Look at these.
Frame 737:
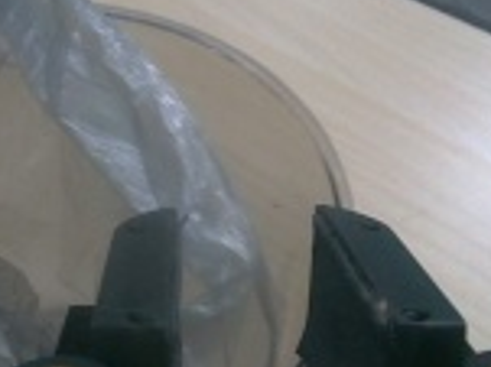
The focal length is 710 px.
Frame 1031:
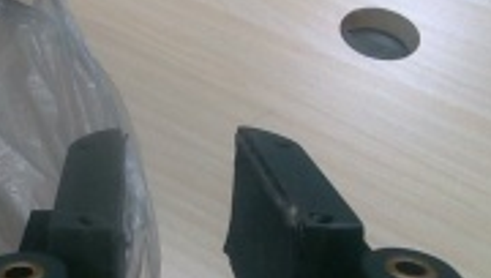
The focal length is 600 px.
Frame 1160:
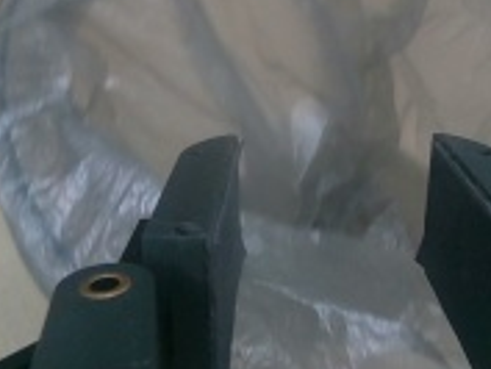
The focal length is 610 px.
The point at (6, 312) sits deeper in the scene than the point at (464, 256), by 18 cm.
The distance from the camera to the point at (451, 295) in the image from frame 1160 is 9 cm.
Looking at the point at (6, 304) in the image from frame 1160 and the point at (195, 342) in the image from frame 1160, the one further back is the point at (6, 304) in the image from frame 1160.
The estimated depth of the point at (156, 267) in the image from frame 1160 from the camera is 7 cm.
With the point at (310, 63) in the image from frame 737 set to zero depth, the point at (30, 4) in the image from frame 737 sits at -29 cm.
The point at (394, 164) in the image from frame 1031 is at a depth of 35 cm.
